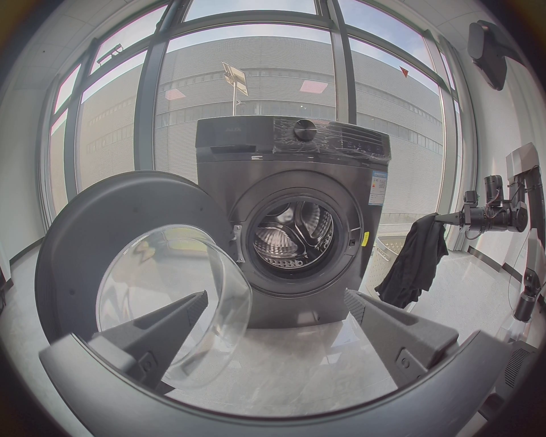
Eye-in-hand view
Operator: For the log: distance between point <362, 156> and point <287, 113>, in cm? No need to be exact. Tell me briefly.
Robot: Straight-line distance, point <362, 156> to point <287, 113>: 78 cm.
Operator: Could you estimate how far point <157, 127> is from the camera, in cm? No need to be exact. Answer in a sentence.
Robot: The estimated depth of point <157, 127> from the camera is 87 cm.
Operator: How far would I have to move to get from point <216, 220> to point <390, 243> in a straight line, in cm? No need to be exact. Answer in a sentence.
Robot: From point <216, 220> to point <390, 243> it is 103 cm.
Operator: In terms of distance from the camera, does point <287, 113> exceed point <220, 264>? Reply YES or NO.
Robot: YES
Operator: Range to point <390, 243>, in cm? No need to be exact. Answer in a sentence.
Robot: From the look of it, point <390, 243> is 80 cm from the camera.
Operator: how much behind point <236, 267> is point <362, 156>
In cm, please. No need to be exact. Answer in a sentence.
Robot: The range offset of point <362, 156> beyond point <236, 267> is 7 cm.
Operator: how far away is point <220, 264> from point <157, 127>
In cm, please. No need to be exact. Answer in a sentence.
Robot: Measured in 3D, the distance from point <157, 127> to point <220, 264> is 130 cm.
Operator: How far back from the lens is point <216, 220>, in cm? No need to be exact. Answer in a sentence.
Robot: The image puts point <216, 220> at a depth of 32 cm.
